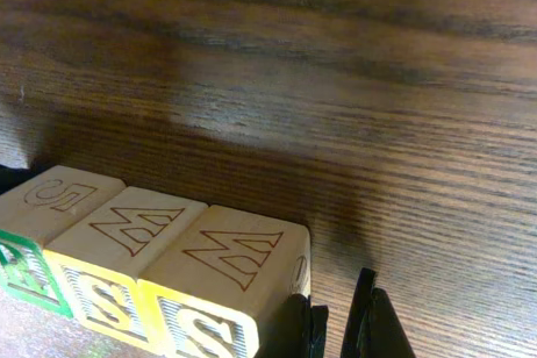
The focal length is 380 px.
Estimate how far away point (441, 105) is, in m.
0.074
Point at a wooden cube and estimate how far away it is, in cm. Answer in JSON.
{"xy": [19, 222], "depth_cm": 10.0}
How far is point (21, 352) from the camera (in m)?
0.243
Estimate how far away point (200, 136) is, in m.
0.099
